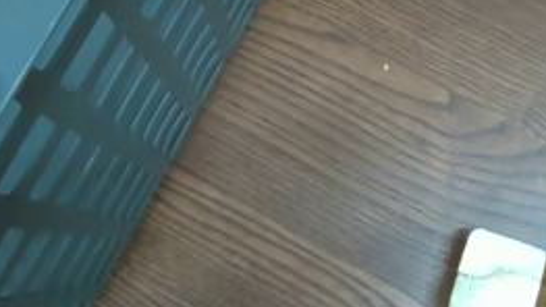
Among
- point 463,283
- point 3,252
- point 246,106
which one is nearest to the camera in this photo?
point 3,252

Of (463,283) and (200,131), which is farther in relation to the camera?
(200,131)

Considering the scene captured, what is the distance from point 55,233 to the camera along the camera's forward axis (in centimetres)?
26.4

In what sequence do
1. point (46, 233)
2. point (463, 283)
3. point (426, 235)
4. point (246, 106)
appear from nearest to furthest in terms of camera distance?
point (46, 233) < point (463, 283) < point (426, 235) < point (246, 106)

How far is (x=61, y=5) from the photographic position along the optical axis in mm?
158

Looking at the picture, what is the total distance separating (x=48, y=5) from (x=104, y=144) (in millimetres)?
110

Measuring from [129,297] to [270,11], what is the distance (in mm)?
196

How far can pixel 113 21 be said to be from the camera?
211 mm

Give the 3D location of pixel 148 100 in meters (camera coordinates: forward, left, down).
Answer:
(0.286, 0.050, -0.022)

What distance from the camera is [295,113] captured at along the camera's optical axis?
0.42 m

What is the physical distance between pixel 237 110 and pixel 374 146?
88mm

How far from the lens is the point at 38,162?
0.21 metres

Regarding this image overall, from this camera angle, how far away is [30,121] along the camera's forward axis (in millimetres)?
195

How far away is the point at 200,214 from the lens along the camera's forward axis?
0.42 m

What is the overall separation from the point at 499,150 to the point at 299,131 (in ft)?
0.41

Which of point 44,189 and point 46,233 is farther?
point 46,233

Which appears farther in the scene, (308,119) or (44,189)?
(308,119)

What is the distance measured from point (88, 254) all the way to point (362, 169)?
0.549 ft

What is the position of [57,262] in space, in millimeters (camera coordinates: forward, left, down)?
(286, 86, 44)

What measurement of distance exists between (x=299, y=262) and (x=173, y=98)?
137 mm

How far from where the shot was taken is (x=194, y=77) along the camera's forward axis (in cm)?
33.9

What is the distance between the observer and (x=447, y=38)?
1.374ft

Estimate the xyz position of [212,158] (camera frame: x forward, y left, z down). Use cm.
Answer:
(42.2, 3.5, 0.3)
